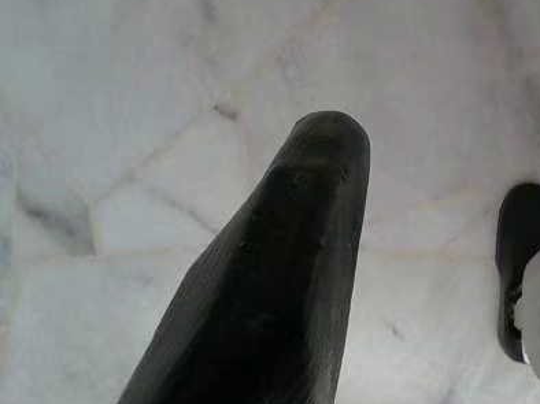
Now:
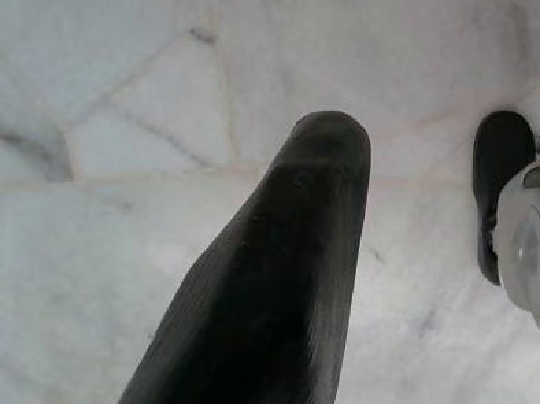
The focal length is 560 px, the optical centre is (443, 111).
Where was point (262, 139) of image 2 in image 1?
hidden
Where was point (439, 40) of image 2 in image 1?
[455, 114]
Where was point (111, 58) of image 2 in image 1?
[138, 134]
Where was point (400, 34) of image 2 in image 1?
[417, 109]
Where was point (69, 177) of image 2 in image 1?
[91, 251]
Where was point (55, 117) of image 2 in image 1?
[81, 191]
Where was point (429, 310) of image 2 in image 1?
[448, 388]
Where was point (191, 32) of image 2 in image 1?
[214, 108]
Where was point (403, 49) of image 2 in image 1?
[420, 124]
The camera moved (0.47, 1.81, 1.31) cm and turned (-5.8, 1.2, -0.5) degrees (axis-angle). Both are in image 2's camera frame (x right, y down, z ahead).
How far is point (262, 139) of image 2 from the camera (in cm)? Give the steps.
Same point in image 1: hidden, so can't triangulate
Depth ≈ 61.7 cm
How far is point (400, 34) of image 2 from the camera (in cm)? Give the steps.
Same point in image 1: (417, 109)
Lens distortion: small
Without the rotation = (417, 109) rotated by (5.8, -1.2, 0.5) degrees = (405, 52)
Parallax in y = 52 - 34 = 18 px
Pixels from centre = 52 - 111 = -59 px
Depth = (focal length × move down - pixels from centre × move ahead) / parallax = (560 × 1.81 - (-59) × 1.31) / 18 = (1013.6 - (-77.29)) / 18 = 1090.89 / 18 = 60.6 cm
